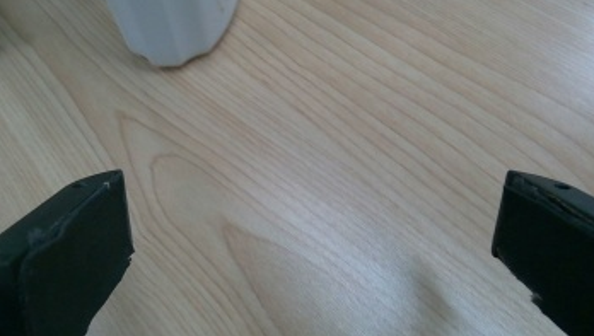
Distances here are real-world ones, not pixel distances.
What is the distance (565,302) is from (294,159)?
9.5 cm

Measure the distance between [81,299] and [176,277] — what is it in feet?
0.201

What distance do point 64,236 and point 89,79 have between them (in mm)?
135

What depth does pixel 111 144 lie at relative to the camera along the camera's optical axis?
15.1 centimetres

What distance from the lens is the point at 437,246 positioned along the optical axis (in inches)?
5.10

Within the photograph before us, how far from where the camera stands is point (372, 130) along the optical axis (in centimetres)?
15.3

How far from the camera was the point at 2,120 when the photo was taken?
0.158 meters

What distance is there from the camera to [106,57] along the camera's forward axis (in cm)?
17.6

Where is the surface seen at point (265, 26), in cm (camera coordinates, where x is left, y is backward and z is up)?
(1.6, -18.5, 7.1)

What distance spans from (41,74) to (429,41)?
187 millimetres

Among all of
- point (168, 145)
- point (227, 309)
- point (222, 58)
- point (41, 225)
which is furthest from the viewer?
point (222, 58)

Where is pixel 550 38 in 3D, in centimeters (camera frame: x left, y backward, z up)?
(-11.9, -17.8, 6.1)

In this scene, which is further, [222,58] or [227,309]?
[222,58]

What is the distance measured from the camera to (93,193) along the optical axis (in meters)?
0.069

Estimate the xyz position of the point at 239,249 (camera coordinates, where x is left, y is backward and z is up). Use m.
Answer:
(0.020, -0.129, -0.028)

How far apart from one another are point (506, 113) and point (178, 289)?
14.5 centimetres

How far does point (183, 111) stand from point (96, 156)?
0.131 ft

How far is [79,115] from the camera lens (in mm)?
159

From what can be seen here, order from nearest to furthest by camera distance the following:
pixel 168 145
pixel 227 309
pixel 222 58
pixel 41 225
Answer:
pixel 41 225
pixel 227 309
pixel 168 145
pixel 222 58

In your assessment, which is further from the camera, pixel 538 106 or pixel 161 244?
pixel 538 106

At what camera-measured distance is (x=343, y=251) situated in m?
0.129

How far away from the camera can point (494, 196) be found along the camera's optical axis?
13.9cm
